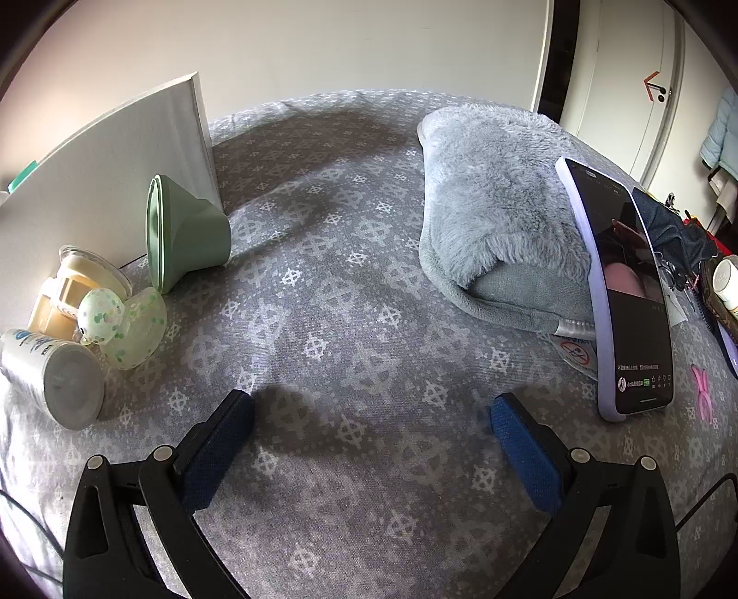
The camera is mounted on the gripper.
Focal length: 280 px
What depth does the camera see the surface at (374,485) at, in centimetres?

8.6 cm

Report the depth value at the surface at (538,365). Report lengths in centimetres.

11.3 cm

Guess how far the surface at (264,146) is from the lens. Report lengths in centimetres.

24.9 cm

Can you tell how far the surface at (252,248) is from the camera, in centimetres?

15.5 cm

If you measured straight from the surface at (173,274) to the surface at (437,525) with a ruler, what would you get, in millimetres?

162 mm

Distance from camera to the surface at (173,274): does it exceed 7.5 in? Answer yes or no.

No

